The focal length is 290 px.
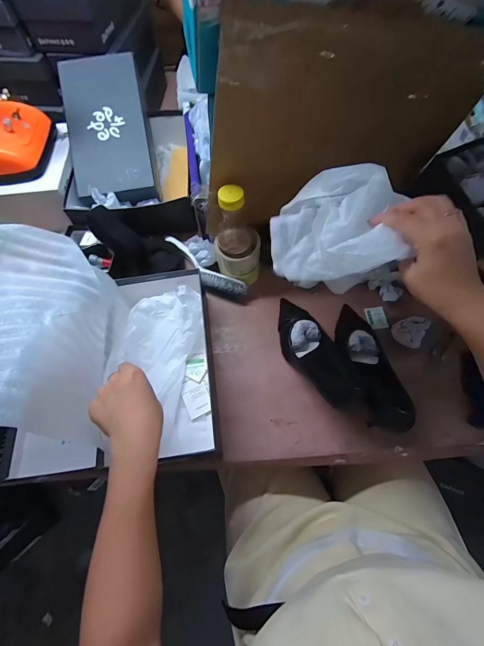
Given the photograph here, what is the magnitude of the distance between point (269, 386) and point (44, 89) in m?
0.911

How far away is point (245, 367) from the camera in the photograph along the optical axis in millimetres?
527

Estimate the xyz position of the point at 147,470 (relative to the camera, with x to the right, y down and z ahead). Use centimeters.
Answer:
(-10.0, 15.7, 31.3)

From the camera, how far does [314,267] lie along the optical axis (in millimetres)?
345

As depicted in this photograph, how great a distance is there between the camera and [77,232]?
623 millimetres

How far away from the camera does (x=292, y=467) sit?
51.0 cm

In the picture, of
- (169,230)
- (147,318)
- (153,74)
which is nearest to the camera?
(147,318)

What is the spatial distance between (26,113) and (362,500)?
960 mm

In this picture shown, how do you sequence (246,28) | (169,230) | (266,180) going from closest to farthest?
(246,28)
(266,180)
(169,230)

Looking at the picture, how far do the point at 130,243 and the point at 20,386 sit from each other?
1.084 ft

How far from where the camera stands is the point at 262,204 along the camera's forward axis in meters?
0.496

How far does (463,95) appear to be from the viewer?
385 millimetres

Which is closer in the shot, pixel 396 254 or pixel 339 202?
pixel 396 254

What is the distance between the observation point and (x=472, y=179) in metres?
0.407

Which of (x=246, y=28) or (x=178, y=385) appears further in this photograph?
(x=178, y=385)

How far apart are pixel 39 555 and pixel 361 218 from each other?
1.358 m

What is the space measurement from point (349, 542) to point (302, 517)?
91mm

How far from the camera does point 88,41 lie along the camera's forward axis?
2.103ft

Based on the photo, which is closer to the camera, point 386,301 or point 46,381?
point 46,381

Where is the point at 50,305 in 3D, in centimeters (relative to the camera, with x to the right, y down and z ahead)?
(-22.3, -2.0, 34.1)

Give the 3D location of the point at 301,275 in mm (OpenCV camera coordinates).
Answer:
(73, -57, 356)

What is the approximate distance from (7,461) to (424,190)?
76.2 cm

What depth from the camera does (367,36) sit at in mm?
337
